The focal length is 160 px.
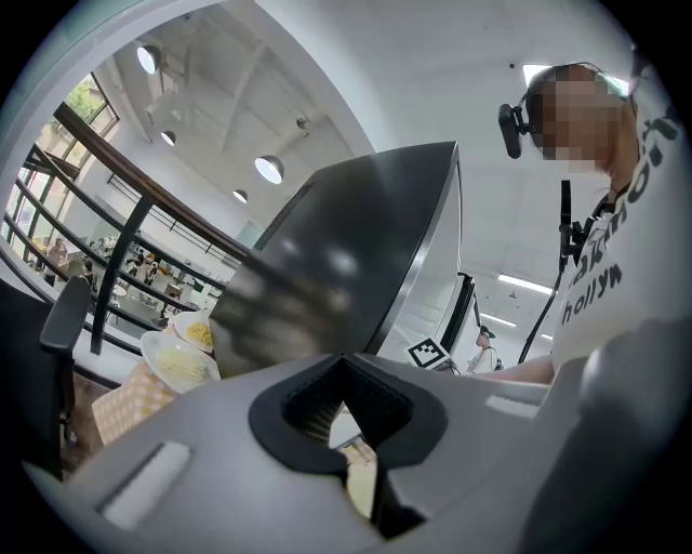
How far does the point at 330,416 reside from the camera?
0.288 feet

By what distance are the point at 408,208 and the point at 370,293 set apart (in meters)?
0.097

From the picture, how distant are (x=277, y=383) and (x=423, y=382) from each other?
6.9cm

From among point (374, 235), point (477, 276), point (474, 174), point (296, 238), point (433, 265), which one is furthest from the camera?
point (477, 276)

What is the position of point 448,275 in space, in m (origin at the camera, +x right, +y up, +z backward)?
(0.300, 0.001, -0.432)

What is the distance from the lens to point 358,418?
0.289 feet

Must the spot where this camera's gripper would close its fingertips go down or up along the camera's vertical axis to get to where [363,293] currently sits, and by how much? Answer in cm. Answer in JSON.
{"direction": "up", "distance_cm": 3.9}

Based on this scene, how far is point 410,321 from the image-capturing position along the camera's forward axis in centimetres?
45.7

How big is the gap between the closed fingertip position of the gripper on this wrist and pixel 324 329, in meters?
0.034

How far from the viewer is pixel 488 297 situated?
4.296 metres

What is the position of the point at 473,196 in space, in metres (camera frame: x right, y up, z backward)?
(2.209, 1.377, -2.242)

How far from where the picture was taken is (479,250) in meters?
3.125

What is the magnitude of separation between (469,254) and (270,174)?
14.644 feet

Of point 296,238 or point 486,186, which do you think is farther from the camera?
point 486,186

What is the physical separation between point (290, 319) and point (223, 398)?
0.362 ft

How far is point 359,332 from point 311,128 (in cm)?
311.5

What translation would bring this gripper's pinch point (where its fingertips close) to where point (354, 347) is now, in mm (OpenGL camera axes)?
(-2, 1, -2)

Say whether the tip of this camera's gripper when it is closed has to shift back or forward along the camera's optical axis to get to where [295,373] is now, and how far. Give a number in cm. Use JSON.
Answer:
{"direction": "back", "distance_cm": 3.3}

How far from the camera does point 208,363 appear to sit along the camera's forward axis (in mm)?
212

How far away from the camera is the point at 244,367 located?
0.158m

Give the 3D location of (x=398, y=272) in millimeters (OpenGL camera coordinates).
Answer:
(42, 3, -125)

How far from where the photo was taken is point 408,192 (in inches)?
6.48

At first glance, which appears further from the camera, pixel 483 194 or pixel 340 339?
pixel 483 194

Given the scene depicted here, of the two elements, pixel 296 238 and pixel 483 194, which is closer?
pixel 296 238

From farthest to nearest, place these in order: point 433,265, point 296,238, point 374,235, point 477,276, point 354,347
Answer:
point 477,276 > point 433,265 > point 296,238 > point 374,235 > point 354,347

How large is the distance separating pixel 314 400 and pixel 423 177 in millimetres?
231

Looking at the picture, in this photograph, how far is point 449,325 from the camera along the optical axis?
1.342 ft
